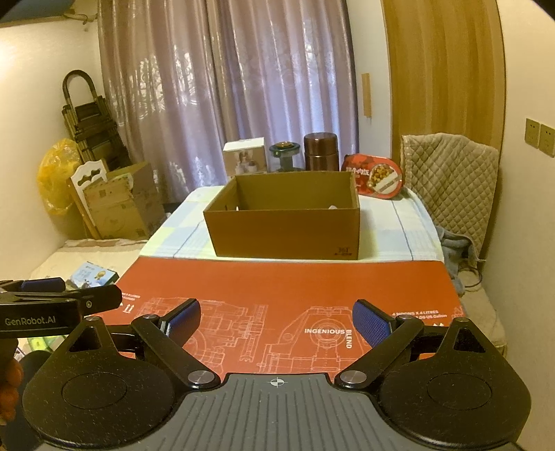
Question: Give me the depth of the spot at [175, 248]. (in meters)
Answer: The z-distance from the camera to the spot at [175, 248] is 0.680 m.

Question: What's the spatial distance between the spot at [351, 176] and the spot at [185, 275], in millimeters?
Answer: distance from the spot at [351, 176] to the spot at [185, 275] is roughly 478 mm

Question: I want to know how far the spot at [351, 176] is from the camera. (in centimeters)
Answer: The camera is separated from the spot at [351, 176] by 63.5 cm.

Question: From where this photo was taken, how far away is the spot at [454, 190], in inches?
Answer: Seen from the camera, the spot at [454, 190] lies at a depth of 30.1 in.

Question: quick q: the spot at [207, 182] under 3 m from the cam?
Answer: Yes.

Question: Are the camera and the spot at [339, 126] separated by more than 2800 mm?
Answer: No.

